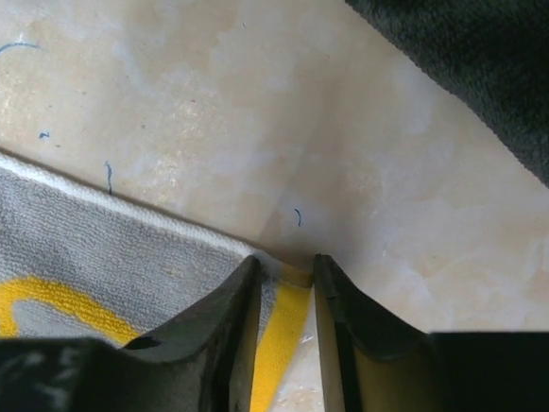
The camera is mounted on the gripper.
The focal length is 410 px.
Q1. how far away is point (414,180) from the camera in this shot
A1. 5.6 in

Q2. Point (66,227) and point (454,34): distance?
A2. 5.4 in

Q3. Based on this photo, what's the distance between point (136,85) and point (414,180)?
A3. 3.9 in

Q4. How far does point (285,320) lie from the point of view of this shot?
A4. 6.2 in

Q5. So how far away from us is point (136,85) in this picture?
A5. 5.3 in

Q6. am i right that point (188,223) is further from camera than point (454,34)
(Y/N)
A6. Y

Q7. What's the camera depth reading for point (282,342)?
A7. 6.3 in

